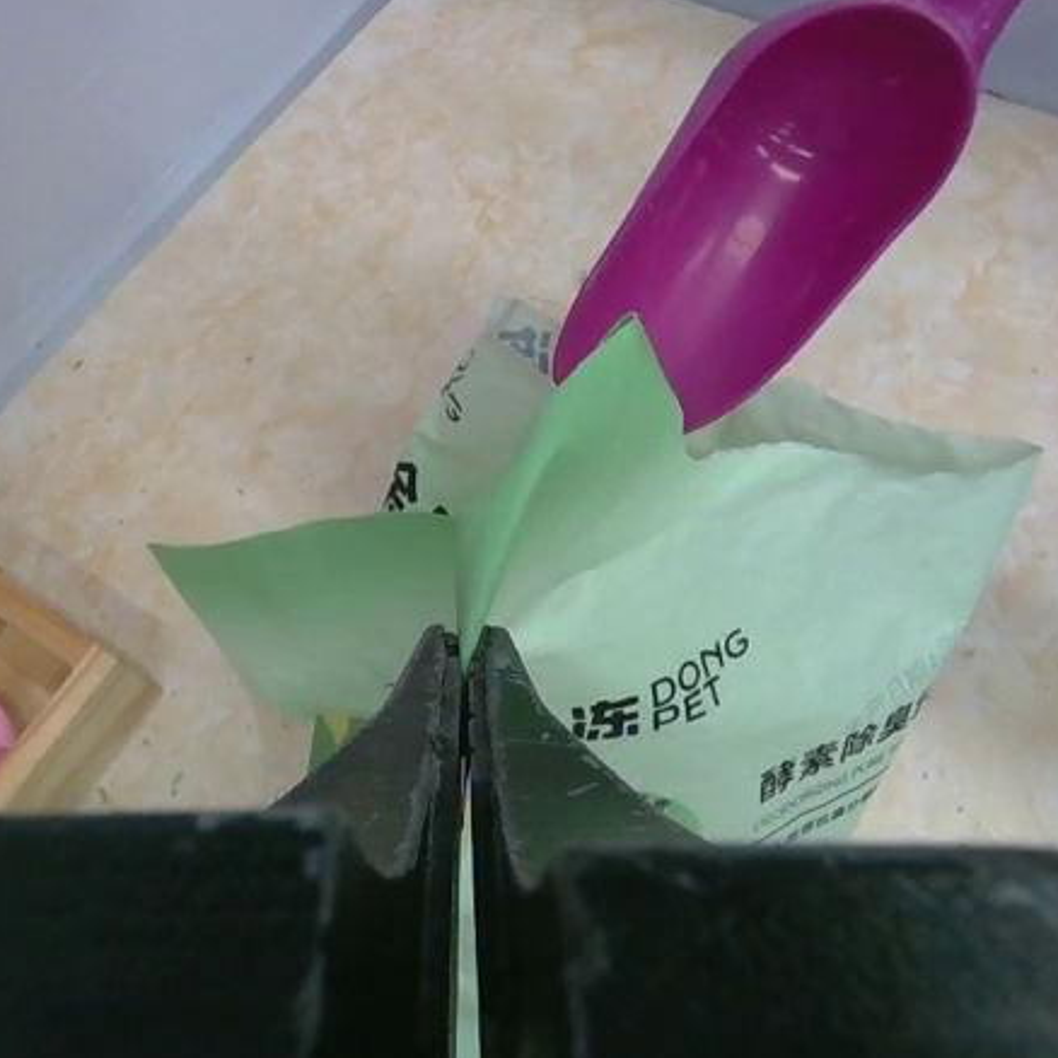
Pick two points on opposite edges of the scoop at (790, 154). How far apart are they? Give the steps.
Actual size: about 5.7 cm
Edges: (699, 99), (905, 224)
Size in the image = sqrt((905 - 699)^2 + (224 - 99)^2) = 241 px
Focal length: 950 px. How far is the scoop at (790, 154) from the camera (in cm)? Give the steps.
Depth = focal length * actual size / size in the image = 950 * 5.7 / 241 = 22.5 cm
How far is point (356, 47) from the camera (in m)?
0.666
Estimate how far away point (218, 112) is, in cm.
63.1
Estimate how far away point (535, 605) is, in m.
0.184
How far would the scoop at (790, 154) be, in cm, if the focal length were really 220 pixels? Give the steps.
Depth = focal length * actual size / size in the image = 220 * 5.7 / 241 = 5.2 cm
